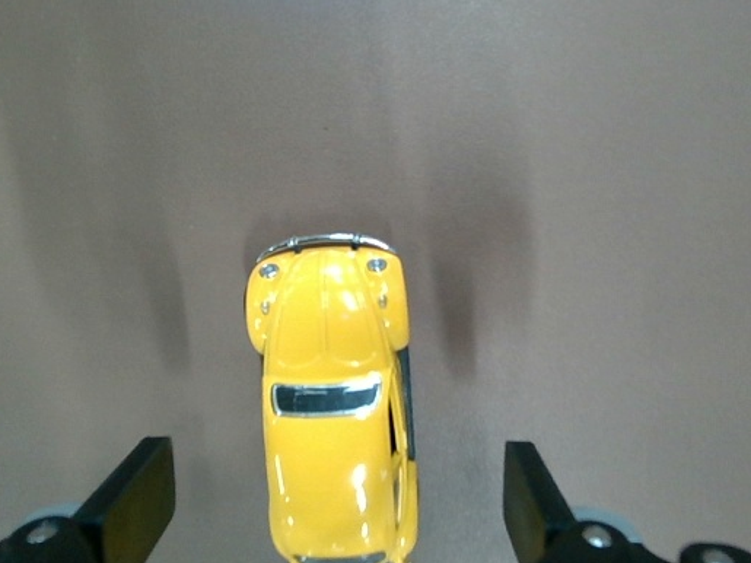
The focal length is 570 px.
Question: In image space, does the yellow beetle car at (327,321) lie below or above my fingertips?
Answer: Above

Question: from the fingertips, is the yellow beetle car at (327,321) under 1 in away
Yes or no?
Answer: No

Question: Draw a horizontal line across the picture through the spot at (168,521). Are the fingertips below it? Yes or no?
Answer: No

